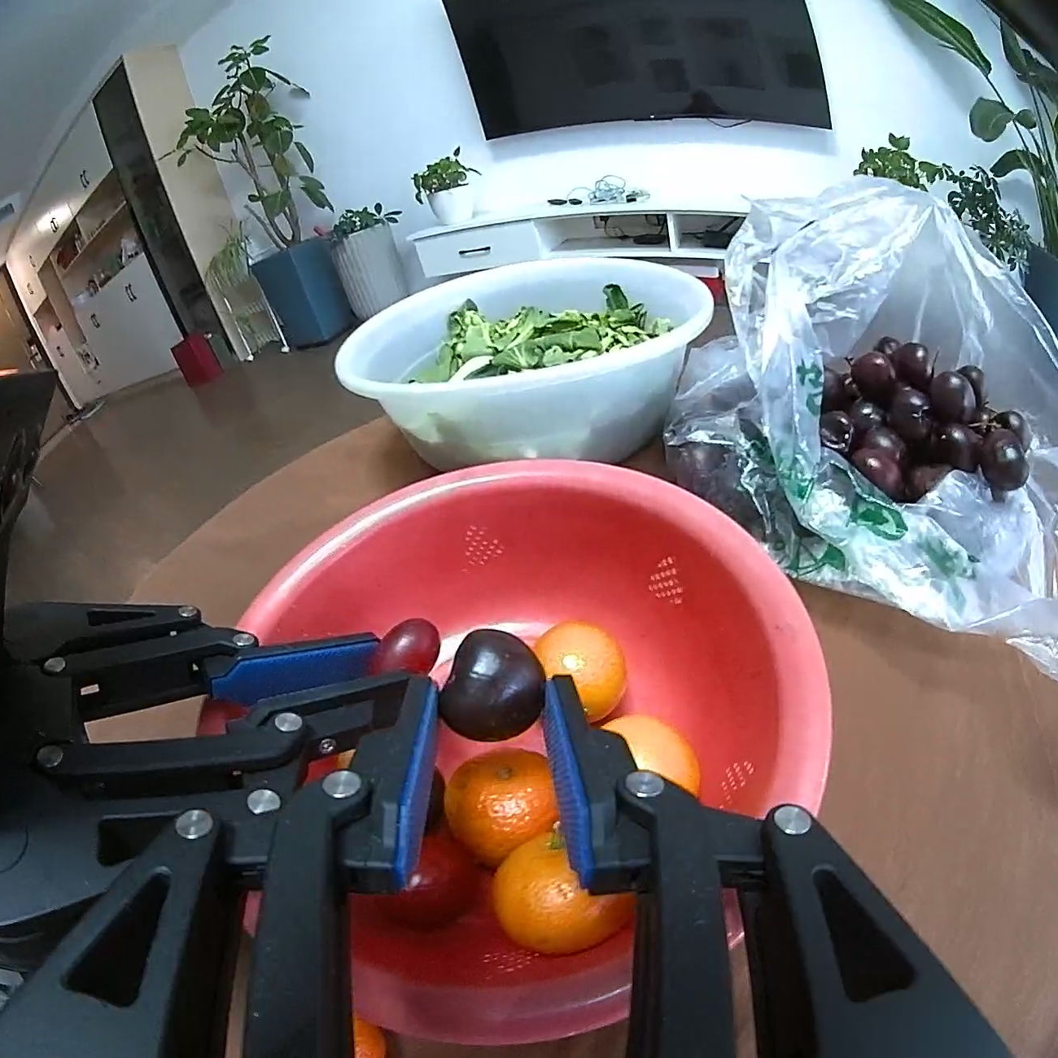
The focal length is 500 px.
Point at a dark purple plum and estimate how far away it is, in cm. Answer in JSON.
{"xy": [491, 686], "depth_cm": 11.7}
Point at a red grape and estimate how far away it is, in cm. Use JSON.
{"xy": [408, 644], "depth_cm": 15.9}
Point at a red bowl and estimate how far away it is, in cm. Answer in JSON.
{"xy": [748, 603], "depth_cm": 13.6}
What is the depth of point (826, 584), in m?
0.174
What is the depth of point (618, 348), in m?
0.281
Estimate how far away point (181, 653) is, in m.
0.128
